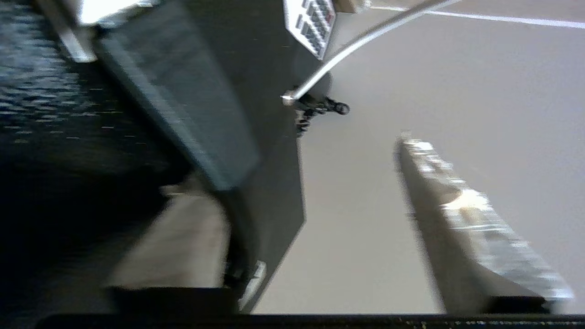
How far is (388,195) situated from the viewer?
16.11 inches

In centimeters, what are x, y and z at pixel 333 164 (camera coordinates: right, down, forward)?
(5.7, -0.3, 44.2)

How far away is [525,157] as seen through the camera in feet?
1.139

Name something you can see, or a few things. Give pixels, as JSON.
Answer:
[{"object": "dark case", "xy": [269, 182]}]

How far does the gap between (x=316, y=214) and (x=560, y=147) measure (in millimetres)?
309

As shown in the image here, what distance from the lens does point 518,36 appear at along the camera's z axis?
1.149 feet

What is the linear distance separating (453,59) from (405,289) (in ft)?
1.013

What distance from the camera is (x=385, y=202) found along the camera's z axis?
412mm

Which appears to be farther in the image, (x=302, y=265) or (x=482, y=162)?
(x=302, y=265)

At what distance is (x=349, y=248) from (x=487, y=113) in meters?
0.252

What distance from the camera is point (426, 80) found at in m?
0.392

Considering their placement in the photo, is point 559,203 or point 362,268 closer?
point 559,203

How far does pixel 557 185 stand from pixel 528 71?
136 mm

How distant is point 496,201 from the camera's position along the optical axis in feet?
1.176

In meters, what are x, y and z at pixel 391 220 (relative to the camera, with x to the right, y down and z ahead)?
(0.132, 0.074, 0.408)

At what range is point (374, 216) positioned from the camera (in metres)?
0.417

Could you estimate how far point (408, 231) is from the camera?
1.315 ft
